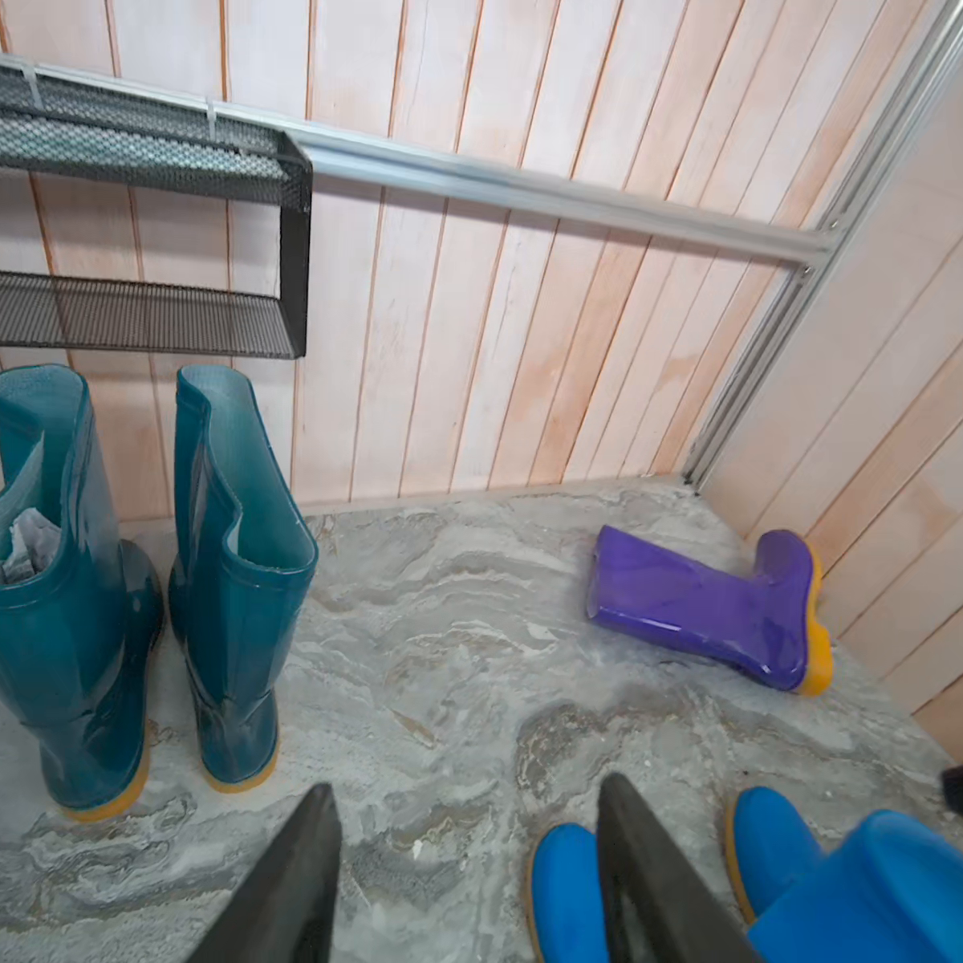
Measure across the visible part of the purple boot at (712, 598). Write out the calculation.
True size ≈ 26.3 cm
Edge pixels: (591, 577), (814, 616)
Size in pixels = √((814 - 591)² + (616 - 577)²) = 226 px
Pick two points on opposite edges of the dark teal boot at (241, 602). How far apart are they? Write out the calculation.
True size ≈ 28.0 cm
Edge pixels: (235, 791), (250, 385)
Size in pixels = √((250 - 235)² + (791 - 385)²) = 406 px
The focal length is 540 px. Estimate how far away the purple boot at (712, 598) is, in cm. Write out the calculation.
Distance = focal length × true size / size in pixels = 540 × 26.3 / 226 = 62.8 cm
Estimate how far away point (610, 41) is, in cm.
50.7
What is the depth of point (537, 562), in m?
0.681
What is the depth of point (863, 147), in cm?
69.6
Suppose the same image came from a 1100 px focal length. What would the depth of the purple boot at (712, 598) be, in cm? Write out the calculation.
Distance = focal length × true size / size in pixels = 1100 × 26.3 / 226 = 128.0 cm
